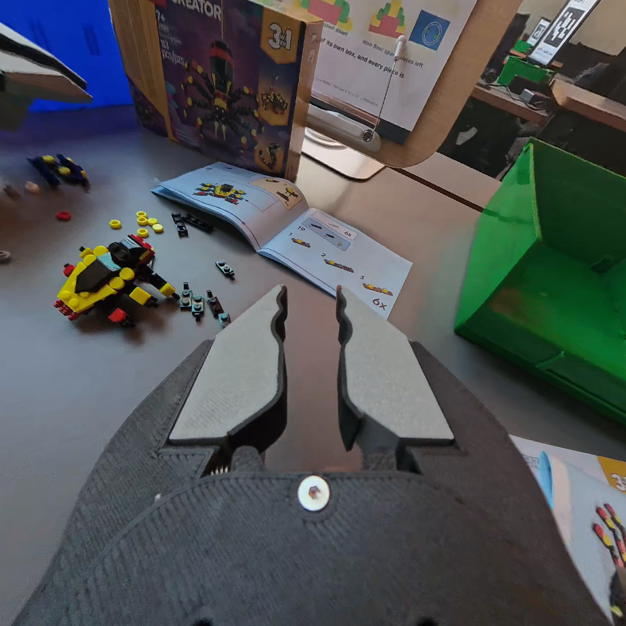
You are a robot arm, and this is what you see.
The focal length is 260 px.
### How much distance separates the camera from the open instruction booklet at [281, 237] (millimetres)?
Around 259 millimetres.

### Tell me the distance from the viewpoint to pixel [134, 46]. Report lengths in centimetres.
Around 26.6 centimetres.

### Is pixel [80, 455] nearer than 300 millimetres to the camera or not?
Yes.

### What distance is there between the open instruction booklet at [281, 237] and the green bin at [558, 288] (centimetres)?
Around 34.6 centimetres.

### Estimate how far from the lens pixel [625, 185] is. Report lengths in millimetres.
Around 316 millimetres.

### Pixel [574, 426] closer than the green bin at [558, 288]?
Yes.

